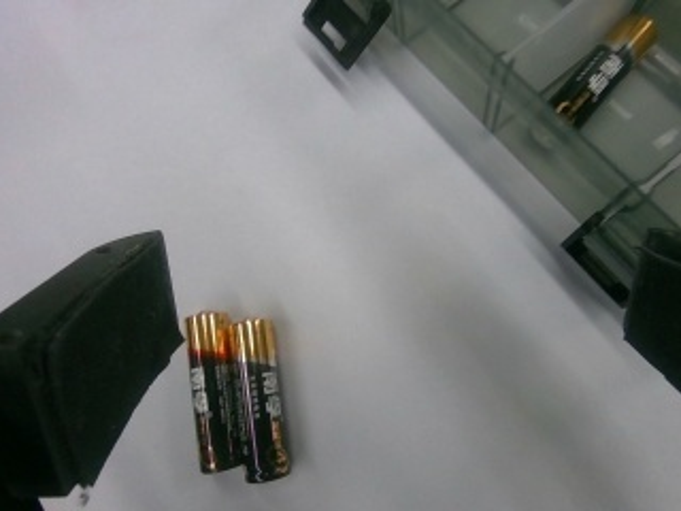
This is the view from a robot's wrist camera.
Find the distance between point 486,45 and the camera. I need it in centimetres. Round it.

Approximately 12 centimetres.

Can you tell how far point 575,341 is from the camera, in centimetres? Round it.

Approximately 14 centimetres.

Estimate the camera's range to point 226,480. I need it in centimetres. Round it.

Approximately 15 centimetres.

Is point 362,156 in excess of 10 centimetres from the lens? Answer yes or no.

Yes.

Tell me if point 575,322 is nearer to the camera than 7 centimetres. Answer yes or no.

No.

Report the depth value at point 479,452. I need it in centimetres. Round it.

Approximately 14 centimetres.

